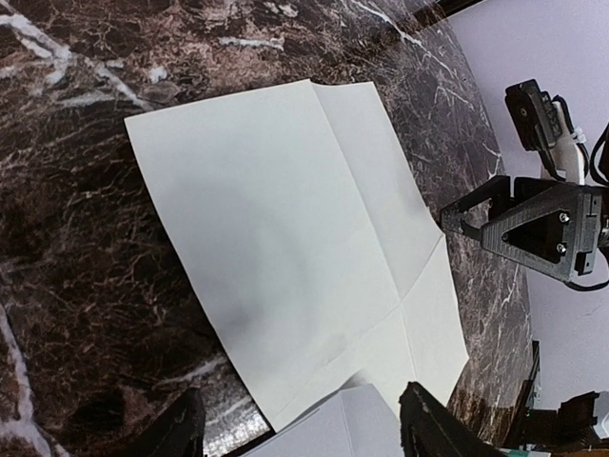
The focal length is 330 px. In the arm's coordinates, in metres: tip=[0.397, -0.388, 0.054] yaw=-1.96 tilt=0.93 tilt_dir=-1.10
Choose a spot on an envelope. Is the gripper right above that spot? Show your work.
Envelope: at (307, 240)
Spot straight below the gripper: (243, 383)
Gap right in the image ≈ 0.034 m
Gap up in the image ≈ 0.063 m
Image right, in the arm's axes = (cos(yaw), sin(yaw)) = (cos(-1.96), sin(-1.96)) = (-0.379, -0.925)
Image up, in the arm's axes = (-sin(yaw), cos(yaw)) = (0.925, -0.379)
Move = gap right × image right + gap up × image up = 0.034 × (-0.379, -0.925) + 0.063 × (0.925, -0.379) = (0.045, -0.055) m
New position = tip + move = (0.397, -0.388) + (0.045, -0.055) = (0.442, -0.443) m
Length of the move = √(0.045² + (-0.055)²) = 0.071 m
Lined up (within 0.02 m)? 0.071 ≥ 0.02, so no
